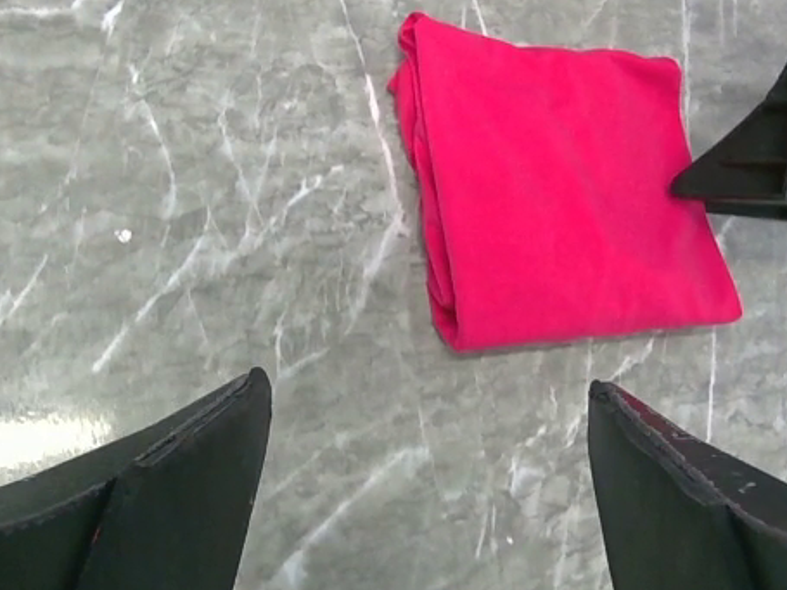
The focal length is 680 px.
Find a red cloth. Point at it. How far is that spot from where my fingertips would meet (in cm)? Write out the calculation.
Where the fingertips would meet: at (427, 393), depth ~ 14.9 cm
Red cloth: at (547, 153), depth ~ 42.0 cm
Forward = object depth - fingertip depth = 42.0 - 14.9 = 27.1 cm
Right of the fingertips ~ 6.4 cm
Down from the fingertips ~ -11.6 cm
Total distance = sqrt(forward**2 + right**2 + down**2) = sqrt(27.1**2 + 6.4**2 + (-11.6)**2) = 30.2 cm
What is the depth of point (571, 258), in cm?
40.9
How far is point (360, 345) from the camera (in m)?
0.366
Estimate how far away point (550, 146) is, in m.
0.422
